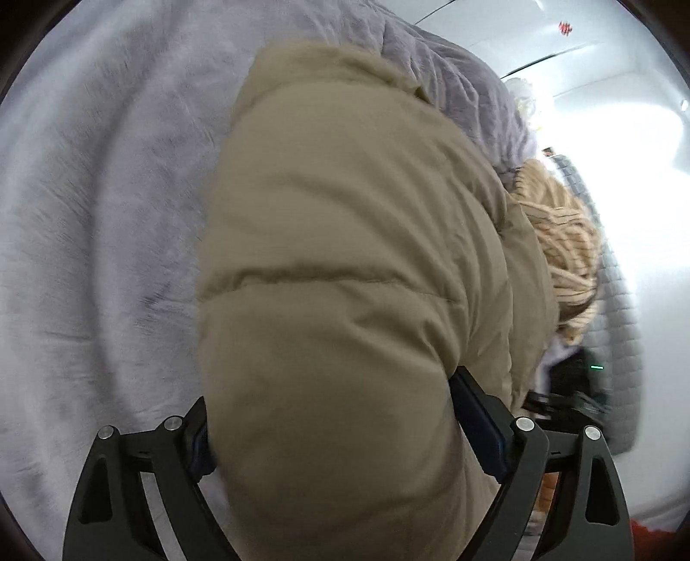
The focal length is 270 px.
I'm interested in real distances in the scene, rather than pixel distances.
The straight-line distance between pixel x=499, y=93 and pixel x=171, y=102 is 713 millimetres.
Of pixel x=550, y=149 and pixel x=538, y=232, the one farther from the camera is pixel x=550, y=149.
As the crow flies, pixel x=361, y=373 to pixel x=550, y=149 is 2188 millimetres.
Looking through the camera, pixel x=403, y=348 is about 68 millimetres away.
